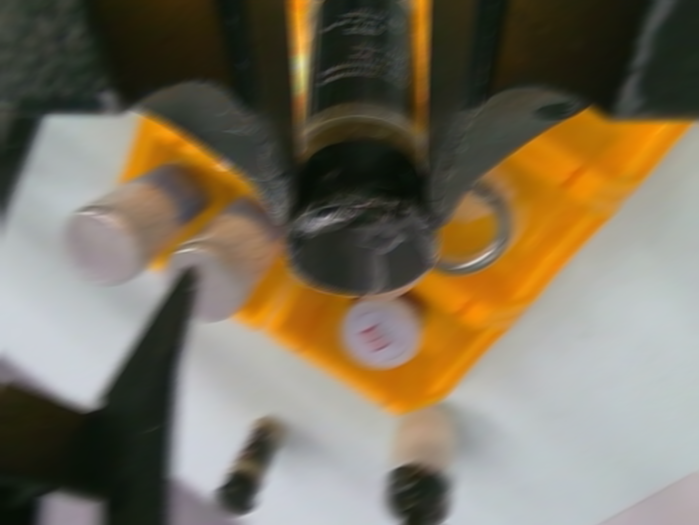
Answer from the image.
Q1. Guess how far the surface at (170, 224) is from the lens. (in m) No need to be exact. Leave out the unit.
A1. 0.40

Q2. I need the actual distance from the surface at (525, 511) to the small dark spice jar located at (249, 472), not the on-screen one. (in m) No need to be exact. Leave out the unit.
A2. 0.31

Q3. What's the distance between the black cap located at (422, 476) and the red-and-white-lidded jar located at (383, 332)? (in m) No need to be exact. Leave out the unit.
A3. 0.15

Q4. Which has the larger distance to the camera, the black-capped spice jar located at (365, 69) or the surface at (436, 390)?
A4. surface at (436, 390)

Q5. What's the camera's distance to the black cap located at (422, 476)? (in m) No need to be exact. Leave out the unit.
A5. 0.47

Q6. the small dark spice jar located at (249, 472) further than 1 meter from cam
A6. no

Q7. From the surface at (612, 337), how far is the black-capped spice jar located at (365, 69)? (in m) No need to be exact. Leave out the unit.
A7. 0.42

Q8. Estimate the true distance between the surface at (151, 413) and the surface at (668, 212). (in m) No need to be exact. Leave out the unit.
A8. 0.41

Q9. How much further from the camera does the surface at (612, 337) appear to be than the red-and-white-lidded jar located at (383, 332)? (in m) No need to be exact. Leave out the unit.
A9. 0.07

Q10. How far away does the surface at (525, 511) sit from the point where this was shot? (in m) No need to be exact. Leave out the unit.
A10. 0.59

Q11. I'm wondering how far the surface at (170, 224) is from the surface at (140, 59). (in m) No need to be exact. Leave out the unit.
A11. 0.38

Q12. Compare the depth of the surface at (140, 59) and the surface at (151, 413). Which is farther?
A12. surface at (151, 413)

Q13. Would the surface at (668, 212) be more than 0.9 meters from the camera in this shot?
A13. no

